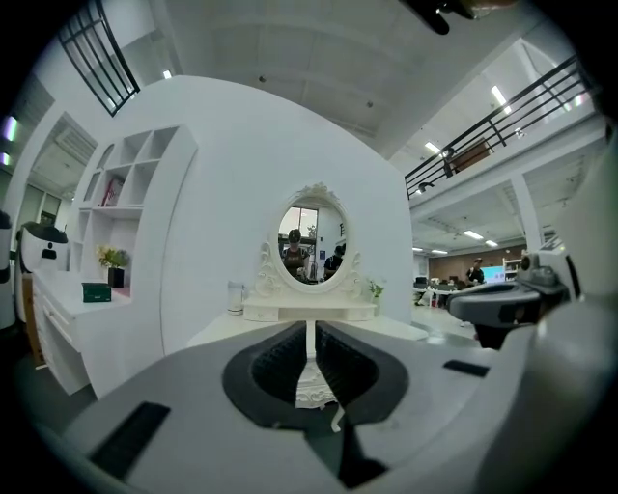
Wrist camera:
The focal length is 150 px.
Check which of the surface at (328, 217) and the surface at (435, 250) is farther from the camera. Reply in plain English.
My answer is the surface at (435, 250).
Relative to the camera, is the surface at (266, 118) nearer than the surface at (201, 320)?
No.
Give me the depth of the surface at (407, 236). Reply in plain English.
110.2 cm, roughly.
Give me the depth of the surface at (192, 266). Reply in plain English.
Approximately 74.2 cm.
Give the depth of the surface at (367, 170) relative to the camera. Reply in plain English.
It's roughly 111.2 cm from the lens.
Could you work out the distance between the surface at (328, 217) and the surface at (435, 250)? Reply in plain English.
Around 639.9 cm, point to point.
